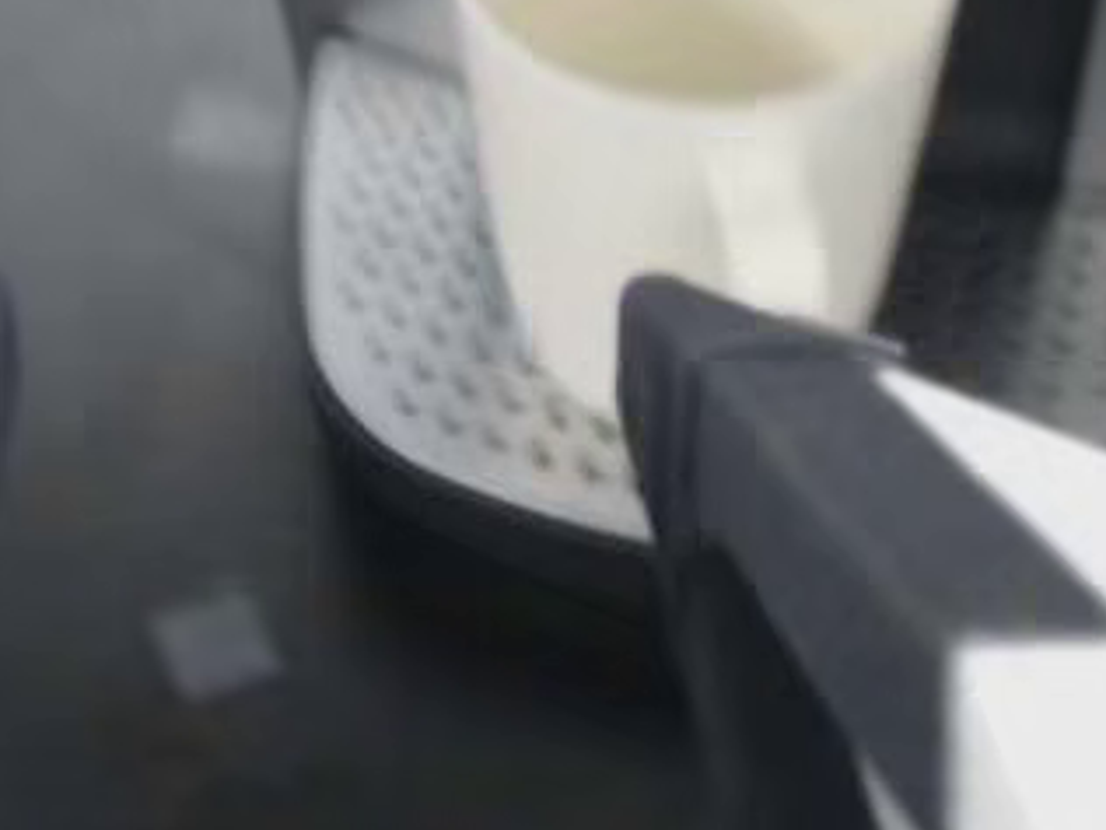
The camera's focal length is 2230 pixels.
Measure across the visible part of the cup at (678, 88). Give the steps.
True span ≈ 7.3 cm
Opposite edges: (477, 123), (943, 44)
Span in pixels = √((943 - 477)² + (123 - 44)²) = 473 px
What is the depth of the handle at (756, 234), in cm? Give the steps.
True span ≈ 1.5 cm
Opposite edges: (721, 241), (820, 223)
Span in pixels = √((820 - 721)² + (241 - 223)²) = 101 px
Depth = focal length × true span / span in pixels = 2230 × 1.5 / 101 = 33.1 cm
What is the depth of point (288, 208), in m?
0.49
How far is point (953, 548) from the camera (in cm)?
7.7
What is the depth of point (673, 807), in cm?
38.5
